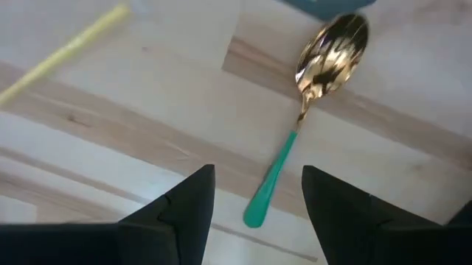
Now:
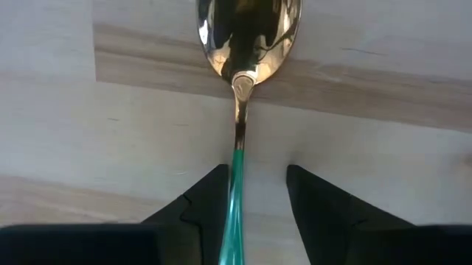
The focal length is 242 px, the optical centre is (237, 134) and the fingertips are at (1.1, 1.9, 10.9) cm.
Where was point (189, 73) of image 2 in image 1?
[278, 80]
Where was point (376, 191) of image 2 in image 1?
[362, 176]
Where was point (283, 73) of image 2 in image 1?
[334, 94]
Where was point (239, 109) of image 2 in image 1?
[304, 110]
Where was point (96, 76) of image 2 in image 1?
[222, 67]
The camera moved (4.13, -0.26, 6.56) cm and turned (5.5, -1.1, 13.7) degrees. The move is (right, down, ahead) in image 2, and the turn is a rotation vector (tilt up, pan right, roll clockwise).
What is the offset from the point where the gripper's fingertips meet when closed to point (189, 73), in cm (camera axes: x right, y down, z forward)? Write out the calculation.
Same point in image 1: (278, 80)
Lens distortion: small
With the camera's turn undone = (278, 80) rotated by (-5.5, 1.1, -13.7) degrees = (271, 95)
Parallax in x = 271 − 189 = 82 px
Pixels from centre = 271 − 237 = 34 px
Depth = (focal length × move right − pixels from centre × move ahead) ÷ parallax = (242 × 4.13 − 34 × 6.56) ÷ 82 = (999.46 − 223.04) ÷ 82 = 776.42 ÷ 82 = 9.5 cm
Right of the camera = (x − centre x) × depth ÷ focal length = (189 − 237) × 9.5 ÷ 242 = -1.9 cm
Down from the camera = (y − centre y) × depth ÷ focal length = (73 − 134) × 9.5 ÷ 242 = -2.4 cm
From the fingertips = (right, down, depth) − fingertips = (-1.9, -2.4, 9.5) − (1.1, 1.9, 10.9) = (-3.0, -4.3, -1.4) cm
Would the fingertips close on that exact spot? no
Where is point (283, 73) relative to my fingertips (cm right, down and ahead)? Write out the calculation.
Same point in image 1: (334, 94)
Lens distortion: small
With the camera's turn undone = (334, 94) rotated by (-5.5, 1.1, -13.7) degrees = (328, 95)
Parallax in x = 328 − 283 = 45 px
Pixels from centre = 328 − 237 = 91 px
Depth = (focal length × move right − pixels from centre × move ahead) ÷ parallax = (242 × 4.13 − 91 × 6.56) ÷ 45 = (999.46 − 596.96) ÷ 45 = 402.5 ÷ 45 = 8.9 cm
Right of the camera = (x − centre x) × depth ÷ focal length = (283 − 237) × 8.9 ÷ 242 = 1.7 cm
Down from the camera = (y − centre y) × depth ÷ focal length = (73 − 134) × 8.9 ÷ 242 = -2.2 cm
From the fingertips = (right, down, depth) − fingertips = (1.7, -2.2, 8.9) − (1.1, 1.9, 10.9) = (0.6, -4.1, -2.0) cm
Would the fingertips close on that exact spot? no
